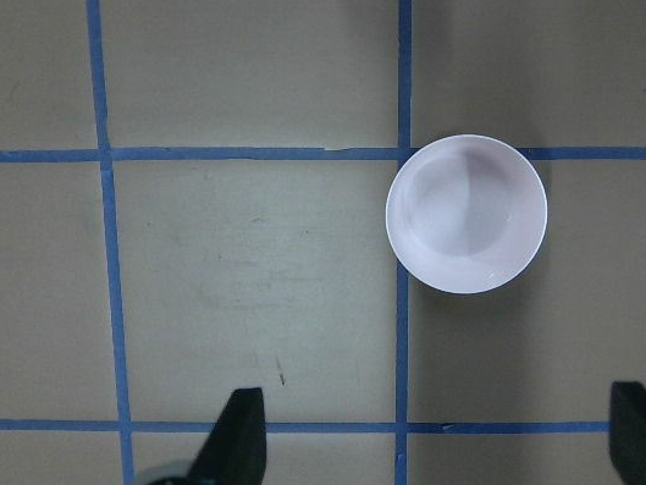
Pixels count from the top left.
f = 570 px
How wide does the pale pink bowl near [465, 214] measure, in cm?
12.1
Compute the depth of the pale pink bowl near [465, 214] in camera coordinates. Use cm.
45.6
